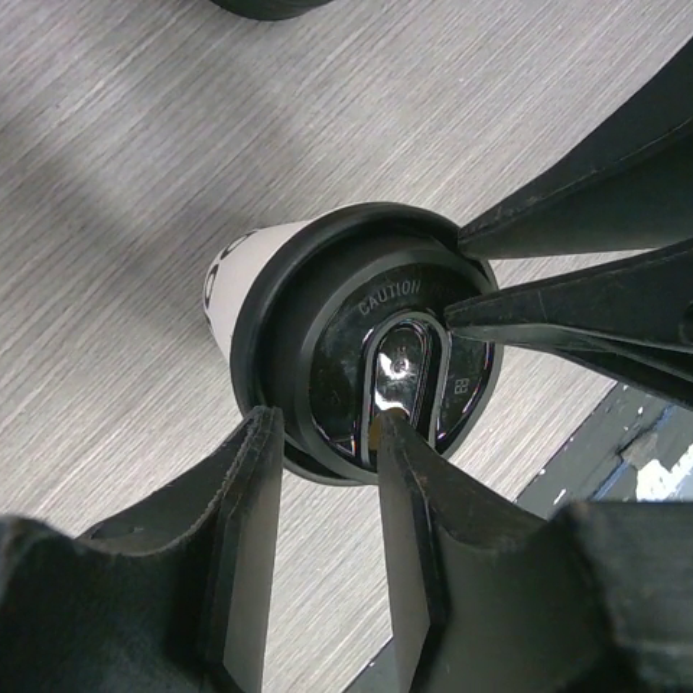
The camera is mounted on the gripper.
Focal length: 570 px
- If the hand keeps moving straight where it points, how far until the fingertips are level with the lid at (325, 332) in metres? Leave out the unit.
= 0.016
